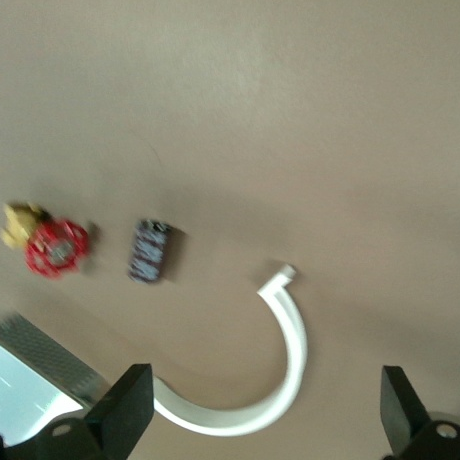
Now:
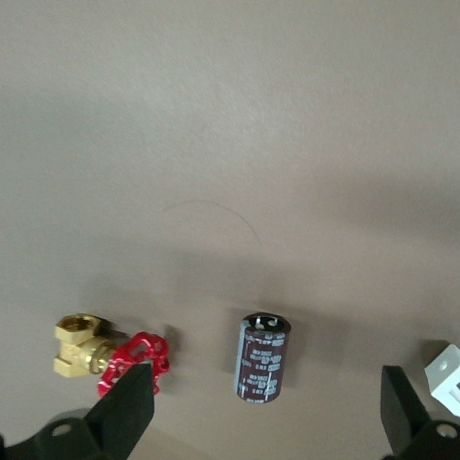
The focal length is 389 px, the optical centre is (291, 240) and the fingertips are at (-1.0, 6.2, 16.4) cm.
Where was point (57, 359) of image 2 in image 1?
[4, 230]
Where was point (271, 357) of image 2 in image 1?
[154, 251]
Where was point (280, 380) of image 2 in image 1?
[160, 271]
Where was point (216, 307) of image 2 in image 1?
[125, 212]
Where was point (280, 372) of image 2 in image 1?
[161, 265]
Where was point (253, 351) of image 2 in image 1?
[140, 242]
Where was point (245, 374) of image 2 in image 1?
[132, 258]
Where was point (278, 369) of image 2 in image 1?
[160, 262]
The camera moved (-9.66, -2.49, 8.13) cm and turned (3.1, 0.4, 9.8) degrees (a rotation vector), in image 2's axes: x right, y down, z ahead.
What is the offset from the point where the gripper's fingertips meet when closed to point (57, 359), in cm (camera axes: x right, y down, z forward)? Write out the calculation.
Match in image 1: (4, 230)
Lens distortion: small
Corrected for the turn = (4, 230) rotated by (-3.1, -0.4, -9.8) degrees = (3, 301)
Disparity in y = 301 - 359 = -58 px
Pixels from centre = 301 - 240 = 61 px
Depth = (focal length * move down - pixels from centre * move ahead) / disparity = (389 * (-2.49) - 61 * 8.13) / (-58) = (-968.61 - 495.93) / (-58) = -1464.54 / (-58) = 25.3 cm
Right of the camera ≈ -15.4 cm
Down from the camera ≈ 7.8 cm
From the fingertips = (right, down, depth) - fingertips = (-15.4, 7.8, 25.3) - (-1.0, 6.2, 16.4) = (-14.4, 1.6, 8.9) cm
Between the fingers? no
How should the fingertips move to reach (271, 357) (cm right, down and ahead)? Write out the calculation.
Match in image 1: (154, 251)
Lens distortion: small
Corrected for the turn = (154, 251) rotated by (-3.1, -0.4, -9.8) degrees = (156, 296)
Disparity in x = 156 - 271 = -115 px
Pixels from centre = 156 - 291 = -135 px
Depth = (focal length * move right - pixels from centre * move ahead) / disparity = (389 * (-9.66) - (-135) * 8.13) / (-115) = (-3757.74 - (-1097.55)) / (-115) = -2660.19 / (-115) = 23.1 cm
Right of the camera = (x - centre x) * depth / focal length = (271 - 291) * 23.1 / 389 = -1.2 cm
Down from the camera = (y - centre y) * depth / focal length = (357 - 240) * 23.1 / 389 = 6.9 cm
From the fingertips = (right, down, depth) - fingertips = (-1.2, 6.9, 23.1) - (-1.0, 6.2, 16.4) = (-0.2, 0.7, 6.7) cm
Between the fingers? no
